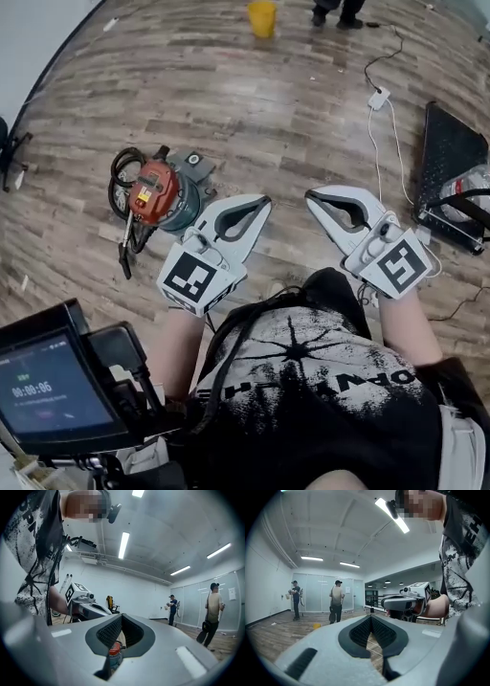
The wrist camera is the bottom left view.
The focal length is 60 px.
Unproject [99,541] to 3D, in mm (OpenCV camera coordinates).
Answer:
(-1190, -2260, 2394)

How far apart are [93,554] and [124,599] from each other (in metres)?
3.142

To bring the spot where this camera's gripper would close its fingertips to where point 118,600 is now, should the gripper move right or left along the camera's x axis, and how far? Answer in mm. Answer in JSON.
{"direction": "left", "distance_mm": 255}

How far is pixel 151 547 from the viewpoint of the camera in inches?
99.55

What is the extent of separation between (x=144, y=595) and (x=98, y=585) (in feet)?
10.201

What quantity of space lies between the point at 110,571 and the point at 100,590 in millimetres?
1355

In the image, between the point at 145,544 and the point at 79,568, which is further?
the point at 79,568

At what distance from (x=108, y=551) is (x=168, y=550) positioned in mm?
3448

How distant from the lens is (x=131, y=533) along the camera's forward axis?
2042 millimetres

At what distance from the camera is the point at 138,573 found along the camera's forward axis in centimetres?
336.3

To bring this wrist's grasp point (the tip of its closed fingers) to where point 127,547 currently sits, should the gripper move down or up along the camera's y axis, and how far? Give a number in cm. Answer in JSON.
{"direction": "up", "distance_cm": 216.8}

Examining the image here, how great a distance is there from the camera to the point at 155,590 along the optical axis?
13.121ft

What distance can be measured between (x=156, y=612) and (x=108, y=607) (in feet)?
11.026

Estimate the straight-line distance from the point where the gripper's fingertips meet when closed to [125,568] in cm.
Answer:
324.4

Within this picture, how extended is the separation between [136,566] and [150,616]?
3701 millimetres

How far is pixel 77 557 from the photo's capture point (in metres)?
3.526

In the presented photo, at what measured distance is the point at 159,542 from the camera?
213.9 centimetres

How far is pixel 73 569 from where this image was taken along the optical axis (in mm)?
3309

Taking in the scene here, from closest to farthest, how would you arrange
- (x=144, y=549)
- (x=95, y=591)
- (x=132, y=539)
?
(x=132, y=539) → (x=144, y=549) → (x=95, y=591)

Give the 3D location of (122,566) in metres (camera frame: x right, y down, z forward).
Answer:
(-0.009, -1.281, 3.735)

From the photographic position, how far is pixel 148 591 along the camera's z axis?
3865mm

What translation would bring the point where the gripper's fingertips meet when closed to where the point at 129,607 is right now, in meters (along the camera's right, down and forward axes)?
(0.447, 1.287, 3.327)

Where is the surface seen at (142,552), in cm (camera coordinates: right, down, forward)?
(114.5, -194.0, 299.5)

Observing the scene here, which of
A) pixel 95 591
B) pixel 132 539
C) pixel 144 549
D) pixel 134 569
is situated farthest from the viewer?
pixel 134 569

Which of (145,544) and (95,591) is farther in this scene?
(95,591)

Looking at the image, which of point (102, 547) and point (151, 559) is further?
point (151, 559)

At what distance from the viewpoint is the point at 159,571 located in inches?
165.27
